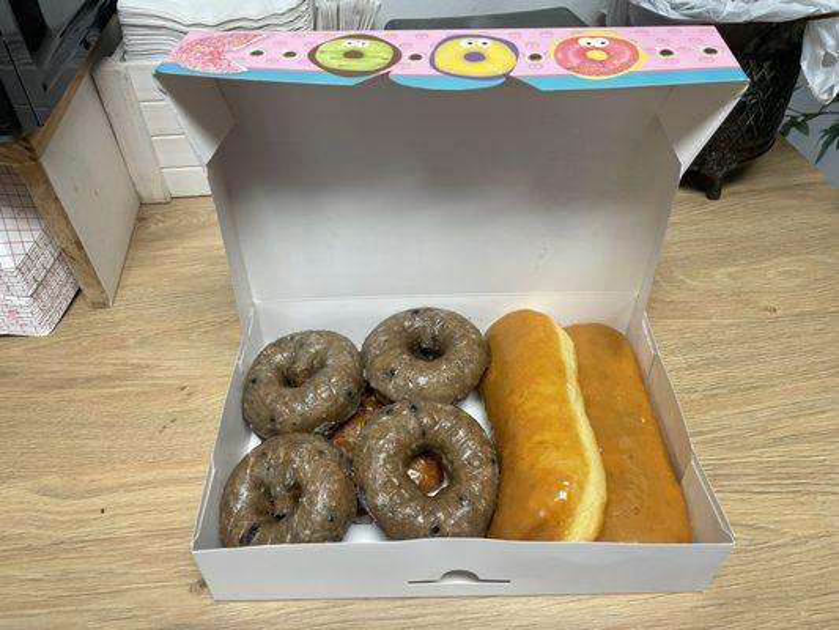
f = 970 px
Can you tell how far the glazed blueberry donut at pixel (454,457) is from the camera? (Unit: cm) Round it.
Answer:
Its depth is about 67 cm.
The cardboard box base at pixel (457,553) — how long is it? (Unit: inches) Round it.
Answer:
12 in end to end.
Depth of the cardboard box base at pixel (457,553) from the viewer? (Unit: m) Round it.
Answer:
0.59 m, roughly.
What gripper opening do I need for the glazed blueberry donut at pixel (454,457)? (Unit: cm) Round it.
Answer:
Around 10 cm, I'd say.
